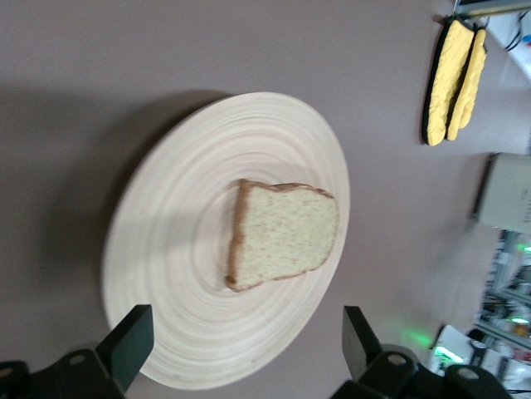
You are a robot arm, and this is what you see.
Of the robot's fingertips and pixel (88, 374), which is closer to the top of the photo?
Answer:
The robot's fingertips are nearer the top of the photo than pixel (88, 374).
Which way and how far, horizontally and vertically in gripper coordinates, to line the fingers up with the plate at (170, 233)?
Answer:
It's 7.4 cm left and 2.7 cm up in the gripper's frame.
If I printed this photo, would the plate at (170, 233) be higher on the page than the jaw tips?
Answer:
Yes.
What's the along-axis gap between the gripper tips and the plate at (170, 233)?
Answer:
11.4 cm forward.
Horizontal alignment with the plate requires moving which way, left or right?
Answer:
I'd say left.
